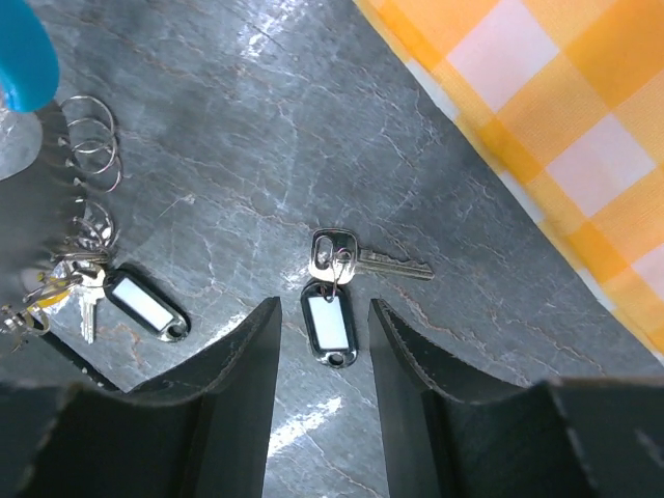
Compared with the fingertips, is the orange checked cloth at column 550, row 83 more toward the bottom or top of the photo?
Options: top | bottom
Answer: top
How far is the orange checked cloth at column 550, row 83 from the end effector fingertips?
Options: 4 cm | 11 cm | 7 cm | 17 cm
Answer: 11 cm
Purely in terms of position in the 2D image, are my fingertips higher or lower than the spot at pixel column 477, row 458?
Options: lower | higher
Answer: higher
